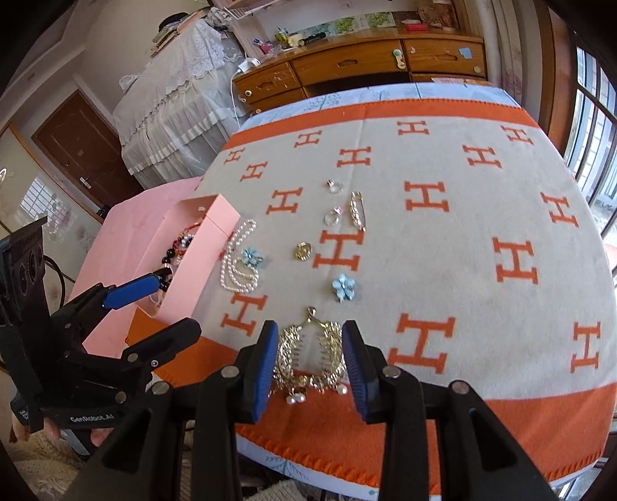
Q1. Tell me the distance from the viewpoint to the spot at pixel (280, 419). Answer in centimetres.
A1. ~16.6 centimetres

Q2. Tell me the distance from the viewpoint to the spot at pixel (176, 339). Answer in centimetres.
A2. ~12.2 centimetres

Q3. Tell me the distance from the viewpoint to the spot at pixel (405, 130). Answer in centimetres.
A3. ~28.3 centimetres

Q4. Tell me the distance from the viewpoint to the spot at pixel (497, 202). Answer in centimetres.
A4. ~18.0 centimetres

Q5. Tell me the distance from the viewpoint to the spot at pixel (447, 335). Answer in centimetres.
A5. ~15.2 centimetres

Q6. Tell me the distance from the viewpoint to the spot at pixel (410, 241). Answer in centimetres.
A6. ~20.2 centimetres

